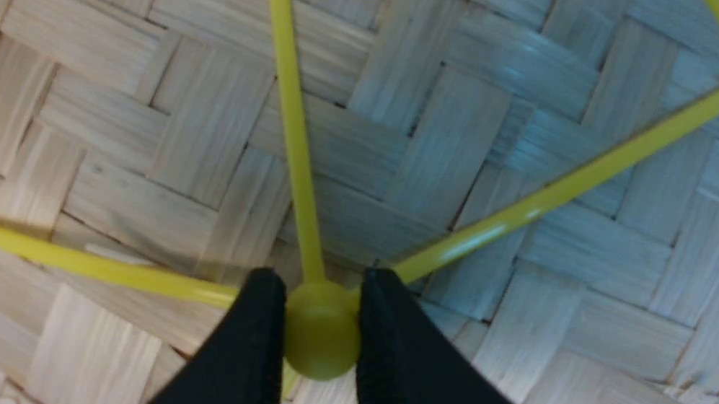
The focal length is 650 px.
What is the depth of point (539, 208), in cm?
12.9
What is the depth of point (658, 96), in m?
0.13
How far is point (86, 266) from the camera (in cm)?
13.8
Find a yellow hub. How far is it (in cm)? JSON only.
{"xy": [323, 334], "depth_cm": 10.9}
